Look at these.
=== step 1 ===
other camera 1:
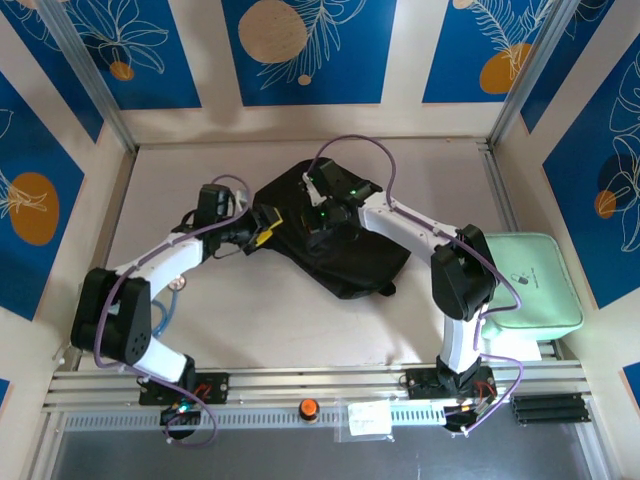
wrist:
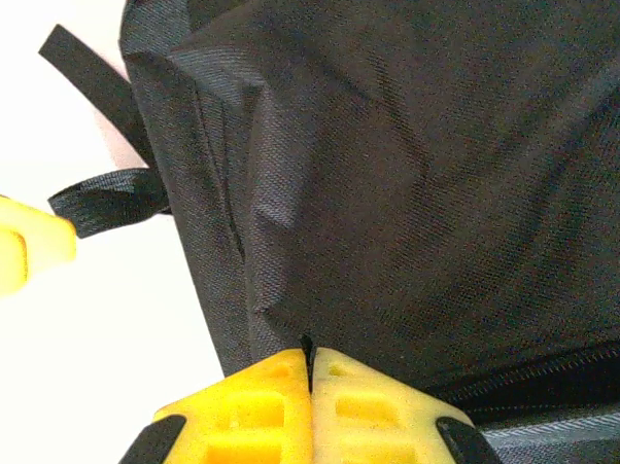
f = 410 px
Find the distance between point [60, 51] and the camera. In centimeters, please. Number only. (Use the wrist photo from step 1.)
27.3
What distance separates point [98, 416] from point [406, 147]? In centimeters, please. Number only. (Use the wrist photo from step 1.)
24.6
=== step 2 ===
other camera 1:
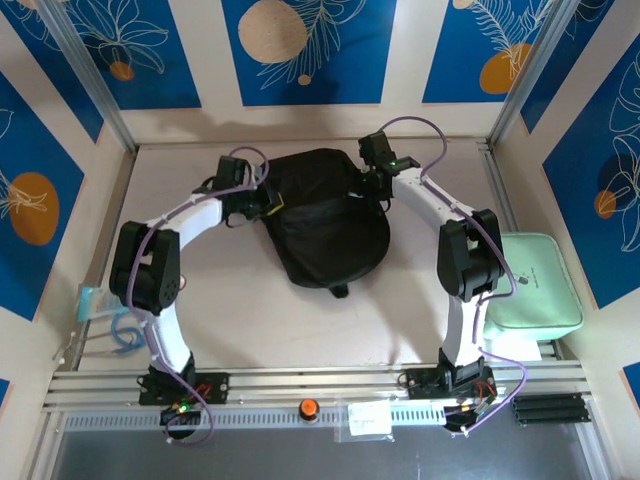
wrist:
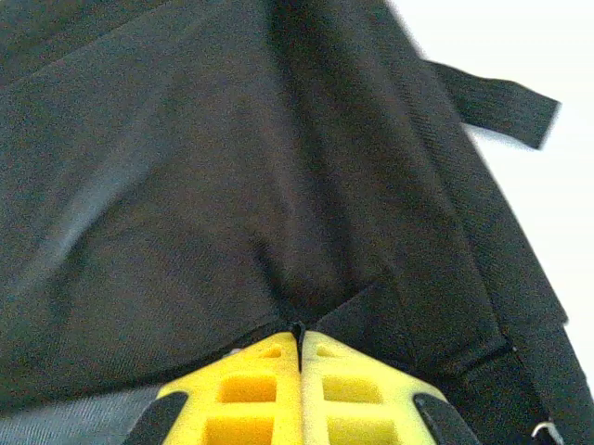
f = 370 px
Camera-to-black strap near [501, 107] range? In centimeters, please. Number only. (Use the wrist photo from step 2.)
16.3
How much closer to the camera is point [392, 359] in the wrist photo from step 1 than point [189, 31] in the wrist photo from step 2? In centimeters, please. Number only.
3.6
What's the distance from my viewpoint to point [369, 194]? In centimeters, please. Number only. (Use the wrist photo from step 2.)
14.5
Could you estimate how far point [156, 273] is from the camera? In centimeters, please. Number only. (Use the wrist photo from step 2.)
16.5
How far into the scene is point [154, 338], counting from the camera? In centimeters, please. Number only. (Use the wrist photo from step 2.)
15.9
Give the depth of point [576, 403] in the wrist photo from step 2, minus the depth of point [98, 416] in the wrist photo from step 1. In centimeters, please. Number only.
-13.8
